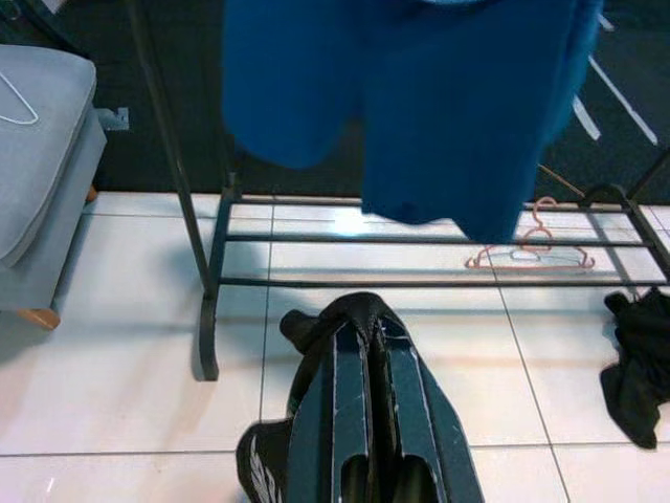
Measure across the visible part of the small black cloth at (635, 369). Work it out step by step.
True size ≈ 29.1 cm
Edge pixels: (635, 302), (635, 442)
Size in the image = 442 - 302 = 140 px
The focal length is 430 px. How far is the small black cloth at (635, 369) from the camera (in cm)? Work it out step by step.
Depth = focal length · true size / size in the image = 430 · 29.1 / 140 = 89.4 cm
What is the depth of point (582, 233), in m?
1.191
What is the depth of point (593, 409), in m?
0.900
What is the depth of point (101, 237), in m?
0.989
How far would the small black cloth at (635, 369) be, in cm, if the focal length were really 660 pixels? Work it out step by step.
Depth = focal length · true size / size in the image = 660 · 29.1 / 140 = 137.2 cm
